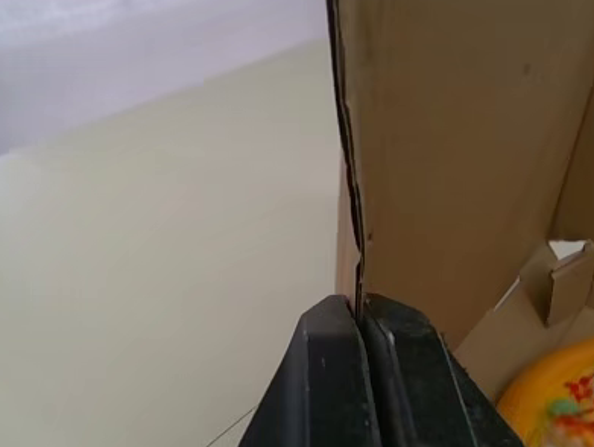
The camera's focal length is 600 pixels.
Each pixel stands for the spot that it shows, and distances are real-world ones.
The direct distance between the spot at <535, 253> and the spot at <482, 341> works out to 5.5 cm.
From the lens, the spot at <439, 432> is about 6.2 cm away.
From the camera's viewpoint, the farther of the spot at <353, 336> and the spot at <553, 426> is the spot at <553, 426>.
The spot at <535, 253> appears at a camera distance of 28.2 cm.
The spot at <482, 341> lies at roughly 25.7 cm from the camera.
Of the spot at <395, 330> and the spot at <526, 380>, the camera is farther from the spot at <526, 380>.
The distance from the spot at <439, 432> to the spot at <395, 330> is 1.6 cm.
